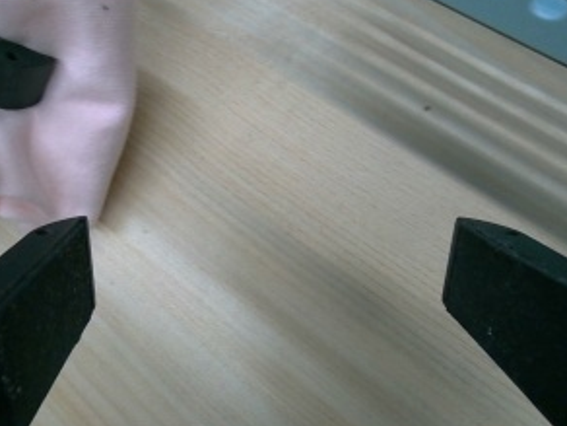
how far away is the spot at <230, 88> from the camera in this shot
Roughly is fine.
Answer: 15 cm
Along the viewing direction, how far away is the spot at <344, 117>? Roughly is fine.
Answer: 15 cm
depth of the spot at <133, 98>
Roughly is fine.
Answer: 14 cm
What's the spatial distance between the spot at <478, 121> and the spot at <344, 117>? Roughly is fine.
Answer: 4 cm
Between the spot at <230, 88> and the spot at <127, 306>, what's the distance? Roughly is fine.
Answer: 9 cm
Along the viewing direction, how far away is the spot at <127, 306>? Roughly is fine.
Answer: 15 cm
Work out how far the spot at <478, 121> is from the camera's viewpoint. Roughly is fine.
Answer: 14 cm
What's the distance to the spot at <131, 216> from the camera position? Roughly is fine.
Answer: 15 cm
